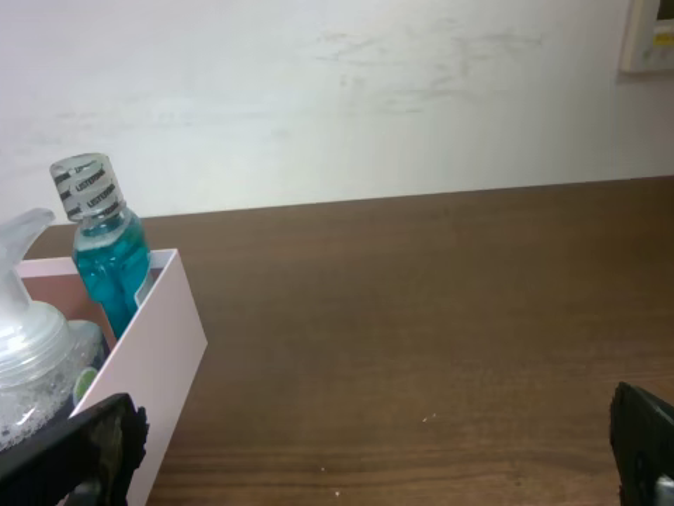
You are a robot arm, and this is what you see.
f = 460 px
(1) Does pixel (478,458) appear closer to the camera than pixel (559,291) in this picture?
Solution: Yes
(2) Which object has the greater depth, pixel (444,208) or pixel (309,406)?
Solution: Pixel (444,208)
(3) Calculate the distance from pixel (478,458) to pixel (559,291). I need it in cm.
Solution: 19.6 cm
(4) Which sits further from the lens, pixel (211,130) or pixel (670,468)?
Solution: Pixel (211,130)
(5) Distance of pixel (611,243) relative to pixel (444,208), in cm?
Solution: 19.3 cm
